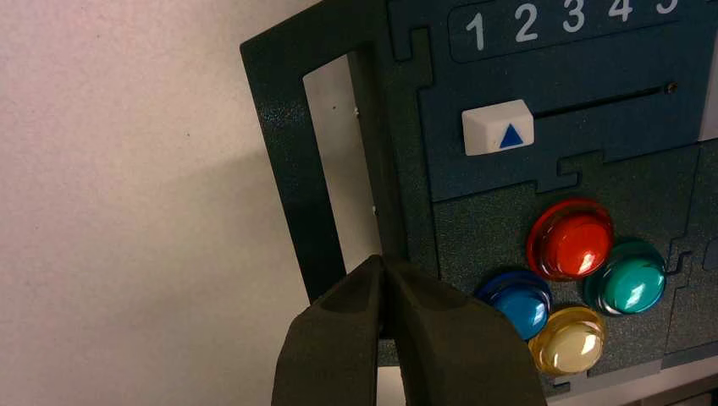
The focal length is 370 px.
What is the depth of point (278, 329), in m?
0.24
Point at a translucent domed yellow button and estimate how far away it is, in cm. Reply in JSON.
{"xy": [569, 348], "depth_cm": 14.3}
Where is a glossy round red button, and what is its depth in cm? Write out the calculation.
Position in the image: (577, 245)
Opposite edges: (526, 242), (614, 236)
Span in pixels = √((614 - 526)² + (242 - 236)²) = 88 px
Physical span ≈ 3.0 cm
Depth = focal length · physical span / span in pixels = 370 · 3.0 / 88 = 12.6 cm
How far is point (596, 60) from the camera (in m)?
0.11
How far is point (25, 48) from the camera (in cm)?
17.0
